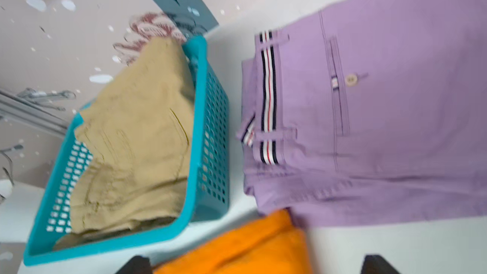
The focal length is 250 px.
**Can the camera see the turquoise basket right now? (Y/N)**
Y.

